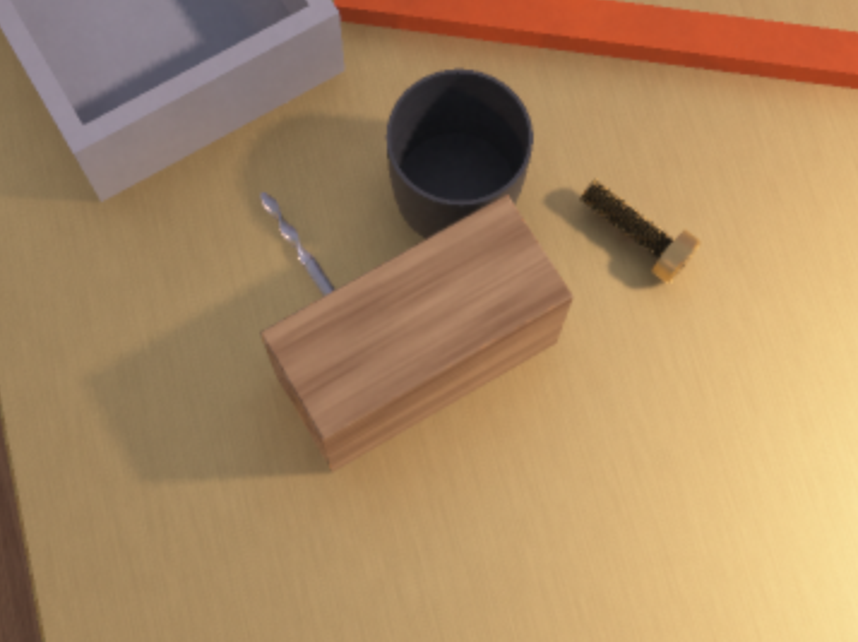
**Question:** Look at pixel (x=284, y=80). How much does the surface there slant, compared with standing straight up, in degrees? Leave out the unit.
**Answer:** 0

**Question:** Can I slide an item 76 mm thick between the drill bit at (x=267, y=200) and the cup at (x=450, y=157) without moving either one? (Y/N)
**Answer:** N

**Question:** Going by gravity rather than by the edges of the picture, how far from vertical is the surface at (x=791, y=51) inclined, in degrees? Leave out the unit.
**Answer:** 89

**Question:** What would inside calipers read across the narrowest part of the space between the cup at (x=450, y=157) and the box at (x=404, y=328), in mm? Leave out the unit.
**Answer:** 4

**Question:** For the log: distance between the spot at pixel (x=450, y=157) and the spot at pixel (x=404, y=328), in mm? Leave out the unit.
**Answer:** 117

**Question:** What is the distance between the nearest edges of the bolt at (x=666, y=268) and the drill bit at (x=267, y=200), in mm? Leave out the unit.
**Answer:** 109

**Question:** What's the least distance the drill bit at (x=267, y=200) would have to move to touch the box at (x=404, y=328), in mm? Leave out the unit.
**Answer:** 6

